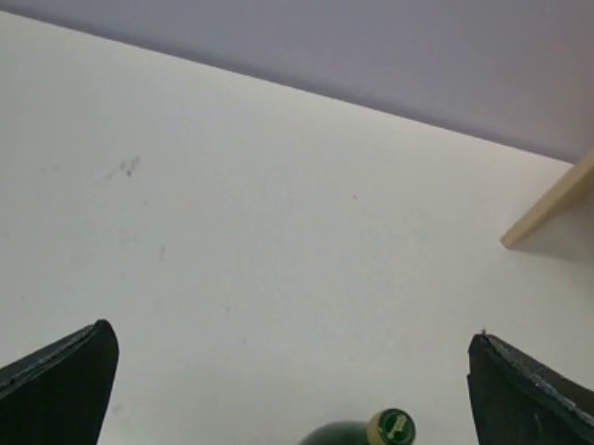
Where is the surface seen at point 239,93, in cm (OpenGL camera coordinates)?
(-6.7, 15.0, -74.3)

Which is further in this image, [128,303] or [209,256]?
[209,256]

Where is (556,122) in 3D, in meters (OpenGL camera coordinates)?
(0.331, 0.127, -0.786)

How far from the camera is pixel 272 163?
2.291 feet

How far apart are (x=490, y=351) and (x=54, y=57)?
68.2 cm

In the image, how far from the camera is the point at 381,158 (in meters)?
0.747

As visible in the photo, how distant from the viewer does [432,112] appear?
792 mm

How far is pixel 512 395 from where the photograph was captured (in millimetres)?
114

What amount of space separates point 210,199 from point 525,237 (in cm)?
36.3

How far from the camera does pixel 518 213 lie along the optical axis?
75.7cm

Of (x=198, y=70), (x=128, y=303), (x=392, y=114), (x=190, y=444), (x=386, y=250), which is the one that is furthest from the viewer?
(x=392, y=114)

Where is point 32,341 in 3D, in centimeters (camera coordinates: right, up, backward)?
(-22.5, -10.2, -52.5)

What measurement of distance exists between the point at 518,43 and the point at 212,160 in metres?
0.366

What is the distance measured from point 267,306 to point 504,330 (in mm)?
261

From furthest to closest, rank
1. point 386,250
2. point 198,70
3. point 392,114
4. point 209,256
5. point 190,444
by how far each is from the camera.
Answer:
1. point 392,114
2. point 198,70
3. point 386,250
4. point 209,256
5. point 190,444

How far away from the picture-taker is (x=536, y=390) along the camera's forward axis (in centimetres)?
10.2

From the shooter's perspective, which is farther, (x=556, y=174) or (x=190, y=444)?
(x=556, y=174)

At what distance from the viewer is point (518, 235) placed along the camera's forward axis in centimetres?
70.0

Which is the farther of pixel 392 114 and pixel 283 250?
pixel 392 114

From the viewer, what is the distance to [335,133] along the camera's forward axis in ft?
2.456

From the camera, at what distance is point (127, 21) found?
72.2cm

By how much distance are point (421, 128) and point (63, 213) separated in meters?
0.441

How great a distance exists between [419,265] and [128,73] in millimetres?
391
